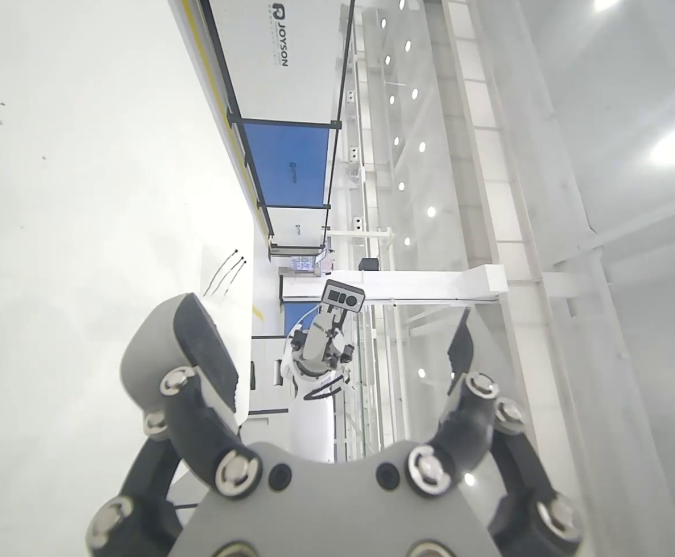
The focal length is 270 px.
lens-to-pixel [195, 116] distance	0.40m.
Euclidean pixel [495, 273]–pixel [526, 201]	0.95m.
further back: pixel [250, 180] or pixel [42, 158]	Pixel [250, 180].
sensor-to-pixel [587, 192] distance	2.52m.
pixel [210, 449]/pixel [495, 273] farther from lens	Pixel [495, 273].
